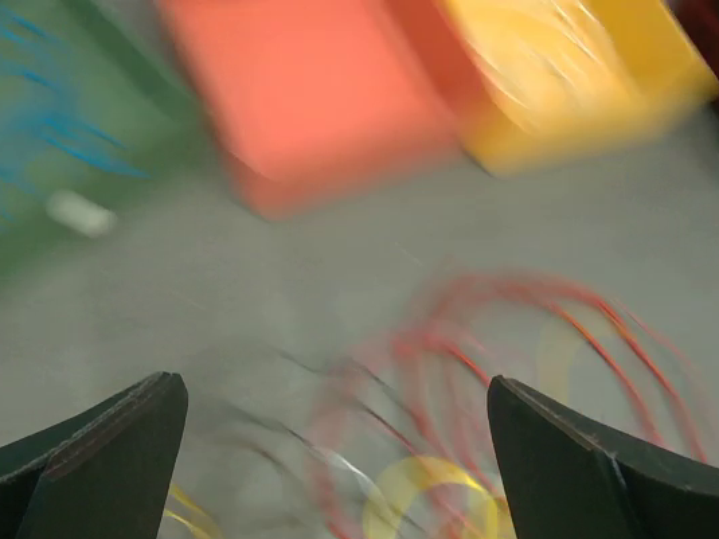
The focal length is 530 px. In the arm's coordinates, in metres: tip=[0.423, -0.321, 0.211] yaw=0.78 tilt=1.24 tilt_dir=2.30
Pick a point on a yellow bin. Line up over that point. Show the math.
Yellow bin: at (586, 74)
Going straight down, the gripper lands at: (288, 459)
Gap right in the image ≈ 0.239 m
Gap up in the image ≈ 0.319 m
Image right, in the arm's axes = (cos(yaw), sin(yaw)) = (cos(0.78), sin(0.78)) = (0.711, 0.703)
Image up, in the arm's axes = (-sin(yaw), cos(yaw)) = (-0.703, 0.711)
Move = gap right * image right + gap up * image up = 0.239 * (0.711, 0.703) + 0.319 * (-0.703, 0.711) = (-0.054, 0.395) m
Target = tip + move = (0.423, -0.321) + (-0.054, 0.395) = (0.369, 0.074) m
Length of the move = sqrt((-0.054)^2 + 0.395^2) = 0.399 m
Lined up before the move (within 0.02 m)? 0.399 >= 0.02, so no
